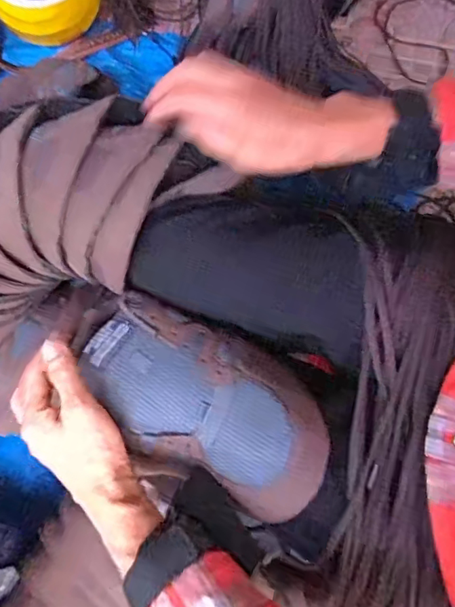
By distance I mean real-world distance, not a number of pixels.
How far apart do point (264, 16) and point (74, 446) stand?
0.723 m

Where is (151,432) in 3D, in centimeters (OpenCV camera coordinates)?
(-5.9, 9.1, 41.0)

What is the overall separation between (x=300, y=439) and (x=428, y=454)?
8.4 centimetres

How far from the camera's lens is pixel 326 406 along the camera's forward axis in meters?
0.423

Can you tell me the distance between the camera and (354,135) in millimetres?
333

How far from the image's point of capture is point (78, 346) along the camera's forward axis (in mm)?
467

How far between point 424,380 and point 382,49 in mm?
720

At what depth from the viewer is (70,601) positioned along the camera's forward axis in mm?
635

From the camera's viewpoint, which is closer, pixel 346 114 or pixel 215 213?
pixel 346 114

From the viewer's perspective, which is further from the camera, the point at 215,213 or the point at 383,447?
the point at 215,213

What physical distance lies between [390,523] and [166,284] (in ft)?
0.786

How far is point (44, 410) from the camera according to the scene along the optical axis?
39.3 centimetres

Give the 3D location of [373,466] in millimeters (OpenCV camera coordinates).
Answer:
(103, 110, 406)

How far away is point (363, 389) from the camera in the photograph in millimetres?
417

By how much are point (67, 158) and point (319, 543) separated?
357 millimetres

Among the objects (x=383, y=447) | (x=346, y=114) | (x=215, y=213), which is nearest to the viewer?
(x=346, y=114)

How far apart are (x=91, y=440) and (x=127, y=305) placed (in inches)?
4.16

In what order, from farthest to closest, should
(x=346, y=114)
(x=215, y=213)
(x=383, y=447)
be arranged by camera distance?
(x=215, y=213), (x=383, y=447), (x=346, y=114)

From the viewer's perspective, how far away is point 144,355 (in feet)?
1.352

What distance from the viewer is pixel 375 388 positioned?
415 mm

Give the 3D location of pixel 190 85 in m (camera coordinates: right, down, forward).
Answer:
(-0.025, -0.149, 0.320)

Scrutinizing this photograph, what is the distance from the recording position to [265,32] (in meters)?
0.792
